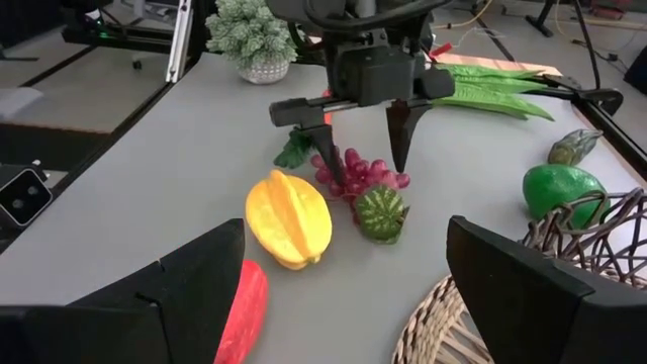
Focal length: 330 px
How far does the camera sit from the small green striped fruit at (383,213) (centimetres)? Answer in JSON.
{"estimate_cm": 31.5}
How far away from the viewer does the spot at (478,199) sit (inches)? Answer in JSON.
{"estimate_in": 15.7}
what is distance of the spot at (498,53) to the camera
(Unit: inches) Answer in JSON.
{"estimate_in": 120.5}
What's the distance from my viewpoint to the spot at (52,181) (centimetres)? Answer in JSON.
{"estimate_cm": 36.2}
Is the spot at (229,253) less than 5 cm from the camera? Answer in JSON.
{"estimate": false}
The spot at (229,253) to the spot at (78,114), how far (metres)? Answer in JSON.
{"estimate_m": 2.480}
